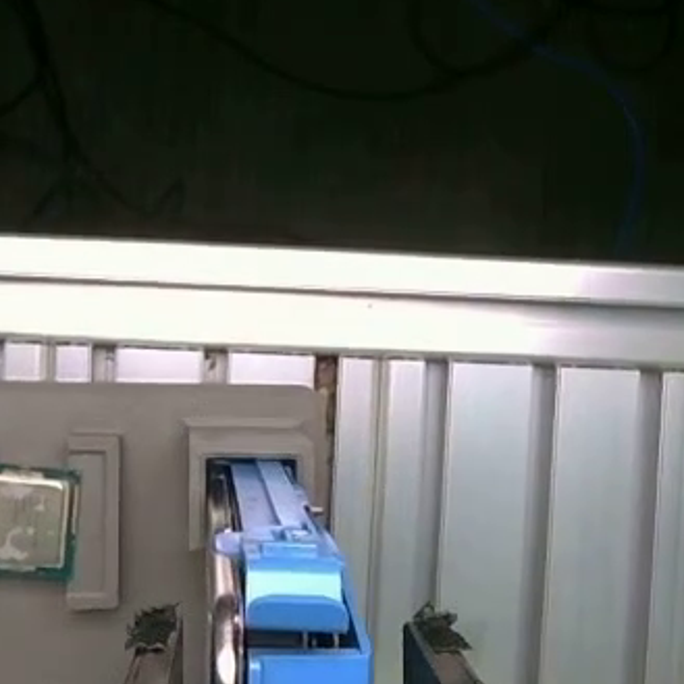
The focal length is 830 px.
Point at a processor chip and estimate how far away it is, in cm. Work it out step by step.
Position in the image: (19, 522)
Edge pixels: (16, 573), (24, 467)
Span in the image = sqrt((24 - 16)^2 + (573 - 467)^2) = 106 px
Real span ≈ 3.6 cm
Depth = focal length * real span / span in the image = 830 * 3.6 / 106 = 28.2 cm
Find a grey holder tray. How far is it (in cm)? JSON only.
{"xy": [119, 423], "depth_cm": 28.5}
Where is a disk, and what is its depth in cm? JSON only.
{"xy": [296, 680], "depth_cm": 13.4}
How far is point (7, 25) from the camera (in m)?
1.092
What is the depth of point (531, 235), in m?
1.131
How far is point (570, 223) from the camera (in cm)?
113.2
